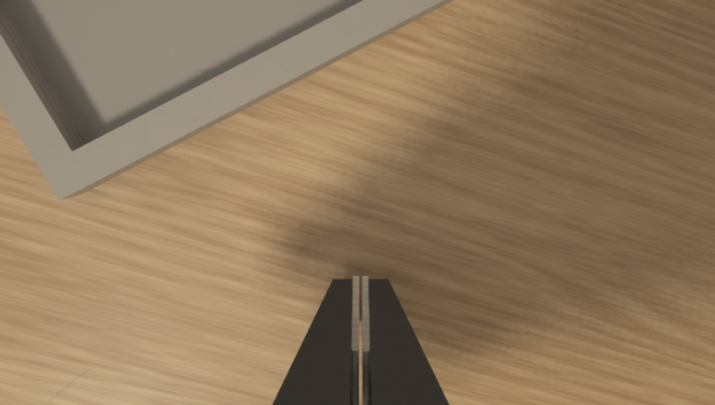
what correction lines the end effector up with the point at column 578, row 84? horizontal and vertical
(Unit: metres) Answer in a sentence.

You'd go 0.054 meters to the right and 0.044 meters up.

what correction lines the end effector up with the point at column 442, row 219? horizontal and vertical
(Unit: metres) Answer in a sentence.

You'd go 0.021 meters to the right and 0.015 meters up.

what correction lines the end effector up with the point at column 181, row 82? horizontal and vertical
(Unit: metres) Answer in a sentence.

You'd go 0.041 meters to the left and 0.049 meters up.

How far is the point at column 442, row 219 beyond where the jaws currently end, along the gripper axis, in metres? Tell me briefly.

Roughly 0.015 meters.

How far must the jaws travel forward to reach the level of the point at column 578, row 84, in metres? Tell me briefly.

0.031 meters along the approach axis.

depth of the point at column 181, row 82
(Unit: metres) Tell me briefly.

Maybe 0.125 meters.

